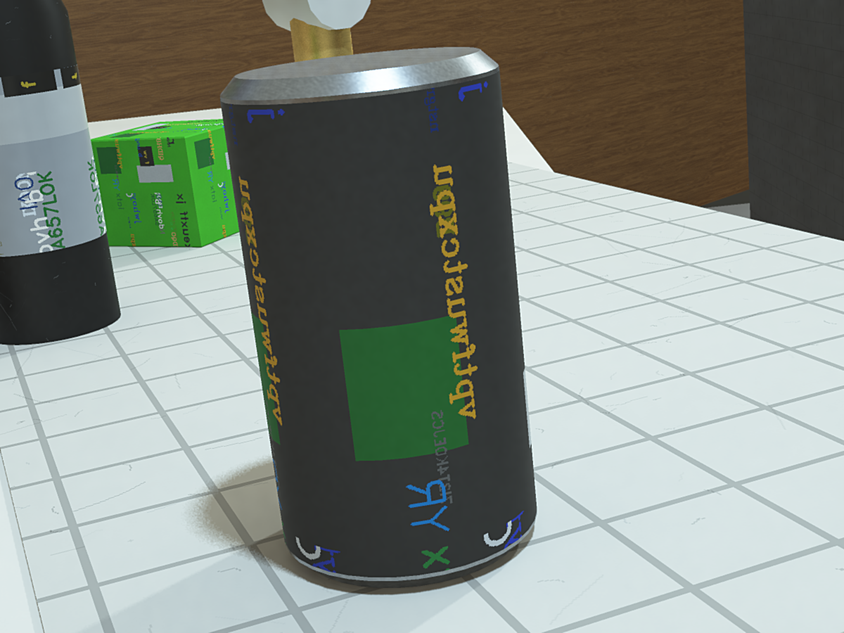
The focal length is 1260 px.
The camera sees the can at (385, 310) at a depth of 278 millimeters.
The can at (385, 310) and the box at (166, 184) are 460 millimeters apart.
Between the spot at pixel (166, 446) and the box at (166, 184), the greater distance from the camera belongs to the box at (166, 184).
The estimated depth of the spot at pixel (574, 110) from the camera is 4568 millimeters.
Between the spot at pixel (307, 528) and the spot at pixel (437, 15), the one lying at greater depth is the spot at pixel (437, 15).
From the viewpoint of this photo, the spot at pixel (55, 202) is 539 millimeters away.
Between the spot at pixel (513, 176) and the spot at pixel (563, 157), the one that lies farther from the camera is the spot at pixel (563, 157).
